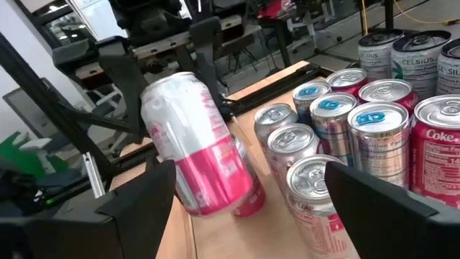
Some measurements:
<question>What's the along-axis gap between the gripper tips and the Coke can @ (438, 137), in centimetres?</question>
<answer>I'd say 9.6 centimetres.</answer>
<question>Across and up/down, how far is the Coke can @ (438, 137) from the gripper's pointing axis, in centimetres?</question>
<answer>Move 17.2 centimetres to the right and 2.3 centimetres down.</answer>
